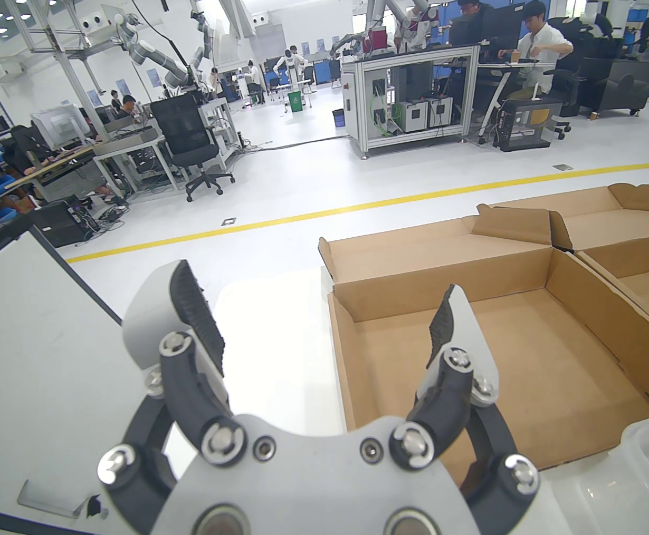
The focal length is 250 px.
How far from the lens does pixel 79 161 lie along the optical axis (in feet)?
9.677

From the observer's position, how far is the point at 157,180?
3604 mm

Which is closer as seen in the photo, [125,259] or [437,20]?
[125,259]

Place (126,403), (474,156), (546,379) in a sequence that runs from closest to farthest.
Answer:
(546,379)
(126,403)
(474,156)

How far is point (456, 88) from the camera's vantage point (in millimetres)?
2907

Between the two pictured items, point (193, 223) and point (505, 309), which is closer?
point (505, 309)

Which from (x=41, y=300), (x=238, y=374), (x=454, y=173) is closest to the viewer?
(x=238, y=374)

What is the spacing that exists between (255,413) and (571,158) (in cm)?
331.9

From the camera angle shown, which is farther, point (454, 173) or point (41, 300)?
point (454, 173)

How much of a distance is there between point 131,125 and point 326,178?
2999 mm

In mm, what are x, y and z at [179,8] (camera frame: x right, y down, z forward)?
(-2026, -3652, 3237)

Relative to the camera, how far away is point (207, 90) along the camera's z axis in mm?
3561

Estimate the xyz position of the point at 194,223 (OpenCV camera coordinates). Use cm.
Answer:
(-128.1, -43.9, 243.9)

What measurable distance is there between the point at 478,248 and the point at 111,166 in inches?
182.13

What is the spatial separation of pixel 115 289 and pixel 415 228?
7.189 feet

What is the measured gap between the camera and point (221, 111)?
154.53 inches

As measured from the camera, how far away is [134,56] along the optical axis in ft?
8.007

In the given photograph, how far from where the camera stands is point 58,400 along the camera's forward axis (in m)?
0.363

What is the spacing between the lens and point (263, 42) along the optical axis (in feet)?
17.552

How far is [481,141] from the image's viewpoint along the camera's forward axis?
9.356 ft

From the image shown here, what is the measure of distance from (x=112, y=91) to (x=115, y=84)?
0.215 meters

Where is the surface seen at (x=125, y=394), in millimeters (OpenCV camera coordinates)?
(-432, 274, 504)

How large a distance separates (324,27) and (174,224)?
17.459ft
